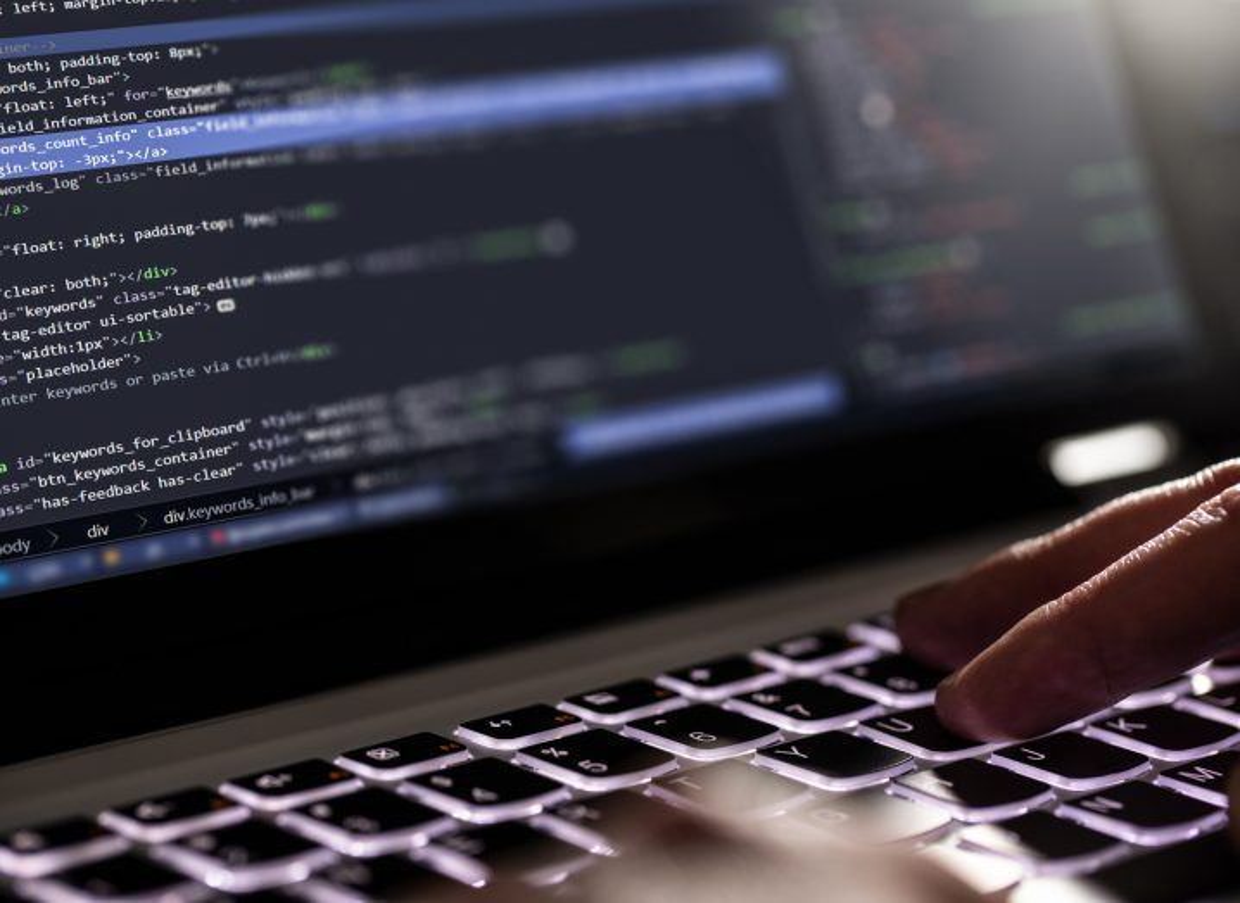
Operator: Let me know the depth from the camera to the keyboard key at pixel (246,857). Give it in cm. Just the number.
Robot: 20
